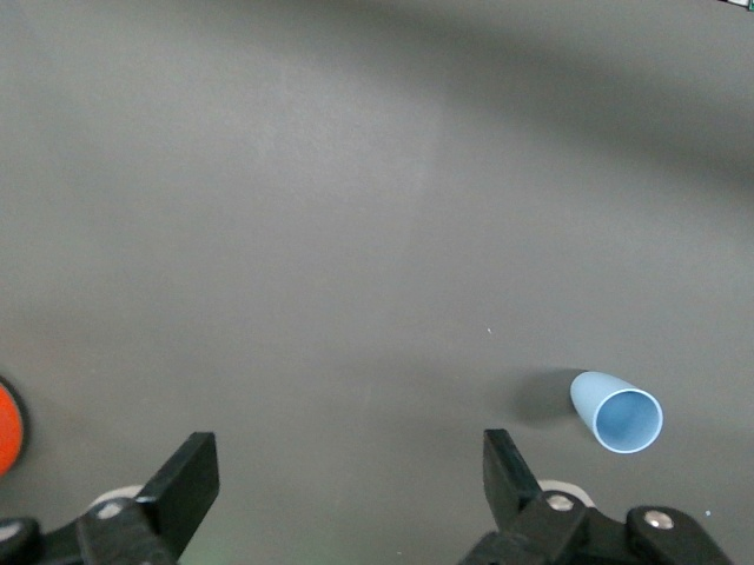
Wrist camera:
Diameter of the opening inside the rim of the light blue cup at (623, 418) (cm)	7.0 centimetres
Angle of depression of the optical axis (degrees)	83 degrees
